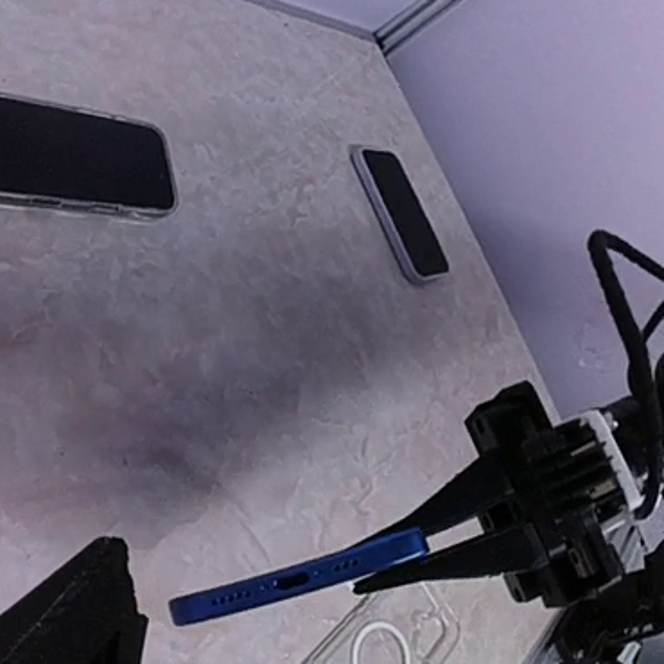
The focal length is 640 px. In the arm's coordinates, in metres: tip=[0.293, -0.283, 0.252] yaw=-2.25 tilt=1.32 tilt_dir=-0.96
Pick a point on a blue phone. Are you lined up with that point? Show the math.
Blue phone: at (325, 575)
Spot straight below the gripper: (6, 628)
Error right in the image ≈ 0.067 m
Error up in the image ≈ 0.028 m
Image right, in the arm's axes = (cos(yaw), sin(yaw)) = (cos(-2.25), sin(-2.25)) = (-0.628, -0.778)
Image up, in the arm's axes = (-sin(yaw), cos(yaw)) = (0.778, -0.628)
Move = error right × image right + error up × image up = 0.067 × (-0.628, -0.778) + 0.028 × (0.778, -0.628) = (-0.020, -0.070) m
Goal = tip + move = (0.293, -0.283) + (-0.020, -0.070) = (0.273, -0.353) m
Length of the move = √((-0.020)² + (-0.070)²) = 0.073 m
Lined up (within 0.02 m)? 0.073 ≥ 0.02, so no
